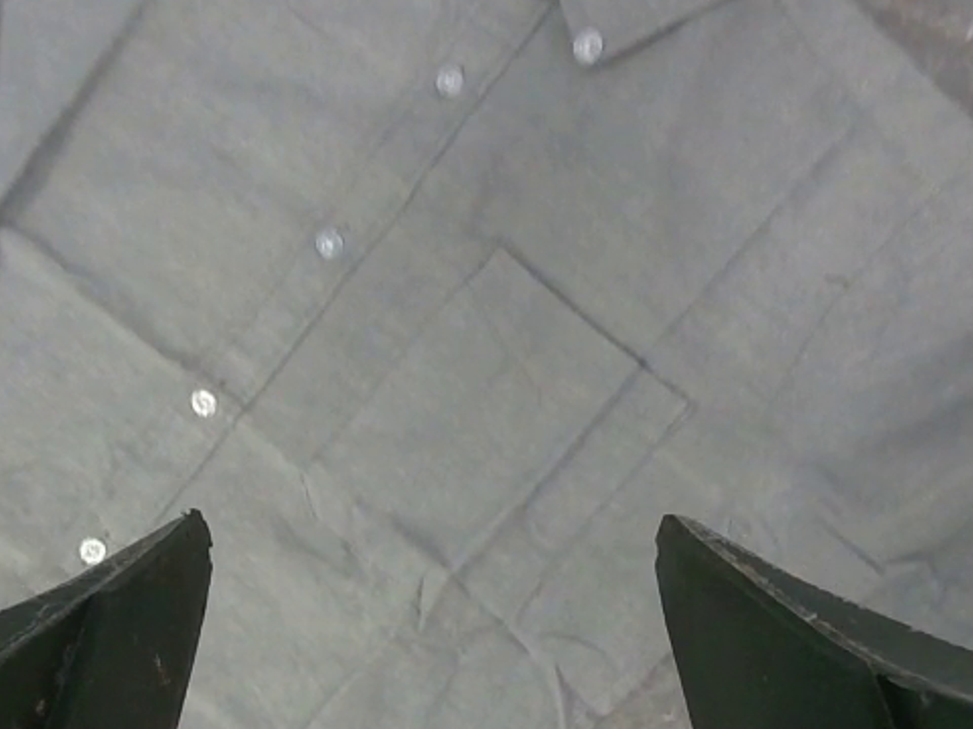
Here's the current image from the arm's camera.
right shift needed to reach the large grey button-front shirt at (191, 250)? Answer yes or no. No.
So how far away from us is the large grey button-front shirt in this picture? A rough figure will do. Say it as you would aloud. Thirty-five centimetres.
